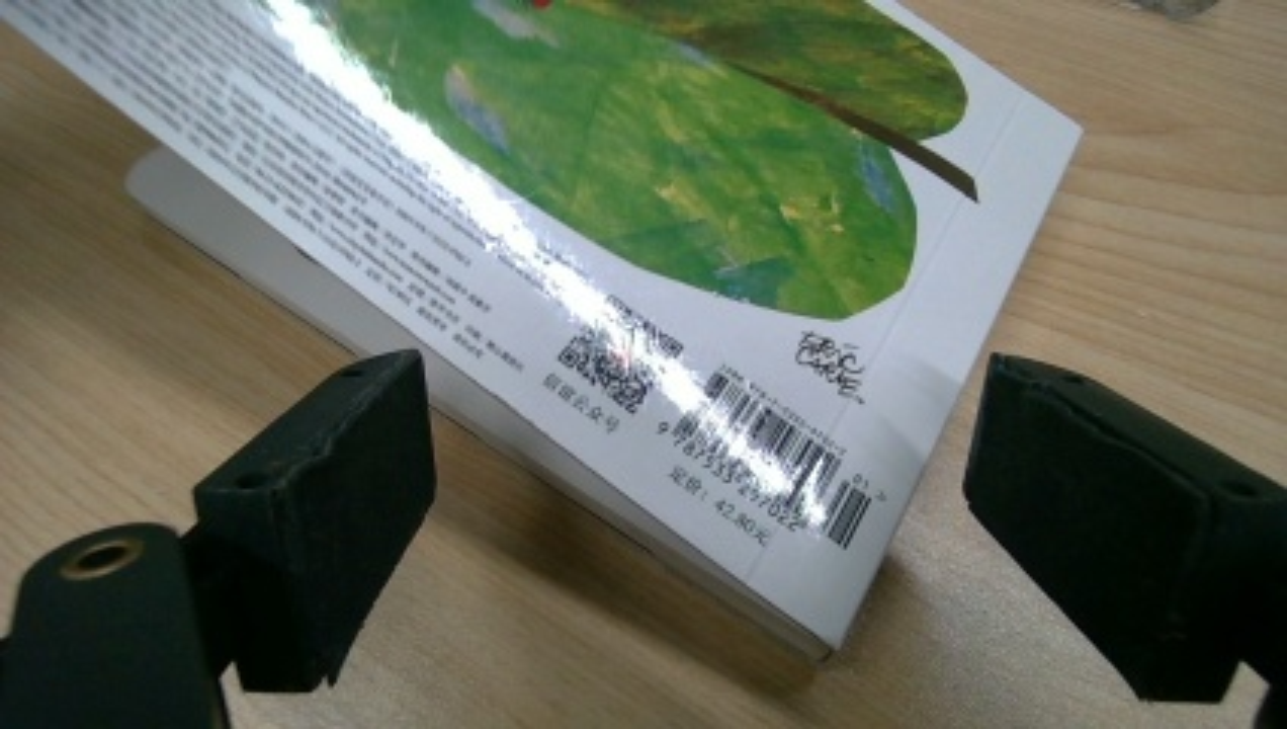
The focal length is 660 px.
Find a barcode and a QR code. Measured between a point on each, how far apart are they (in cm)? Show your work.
Barcode: pixel (754, 444), depth ≈ 10.5 cm
QR code: pixel (614, 350), depth ≈ 10.7 cm
Offset in the image plane ≈ 2.7 cm
Depth offset = 10.7 - 10.5 = 0.2 cm
Total distance = √(offset in the image plane² + depth offset²) = √(2.7² + 0.2²) = 2.7 cm
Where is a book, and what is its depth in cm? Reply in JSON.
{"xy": [681, 211], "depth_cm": 11.7}
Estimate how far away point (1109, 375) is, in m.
0.130
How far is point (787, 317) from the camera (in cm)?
11.4
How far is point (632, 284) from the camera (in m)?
0.111
